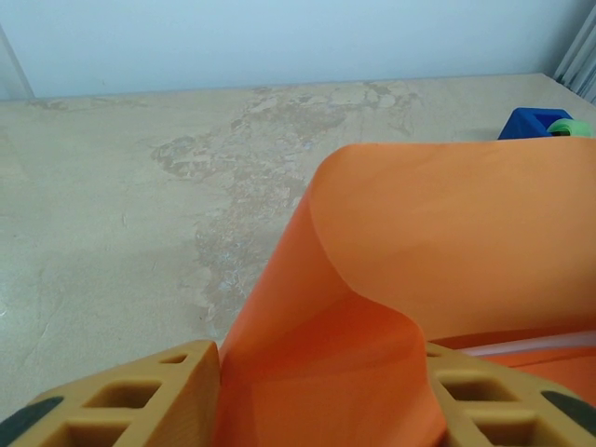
Compared with the blue tape dispenser seen at (535, 123), is point (192, 248) farther from the camera?
(A) No
(B) Yes
(A) No

Has point (145, 172) got more than 91 centimetres of space between it and the camera?
(A) No
(B) Yes
(A) No

Measured from the camera, is point (169, 140) farther than point (90, 232)?
(A) No
(B) Yes
(B) Yes

What's the z-distance of point (304, 131) from the camera?
(A) 205.0 centimetres
(B) 75.0 centimetres
(C) 45.4 centimetres
(D) 124.0 centimetres
(C) 45.4 centimetres

What's the straight distance from point (470, 119) over to the blue tape dispenser seen at (535, 123)?
(A) 14.0 centimetres
(B) 23.7 centimetres
(C) 8.3 centimetres
(D) 4.9 centimetres
(A) 14.0 centimetres

What's the depth of point (470, 119) in this frame?
(A) 106.0 centimetres
(B) 24.1 centimetres
(C) 222.6 centimetres
(D) 50.5 centimetres
(D) 50.5 centimetres

What depth would a depth sensor at the camera report for point (113, 19)?
(A) 21.7 centimetres
(B) 48.2 centimetres
(C) 32.3 centimetres
(B) 48.2 centimetres

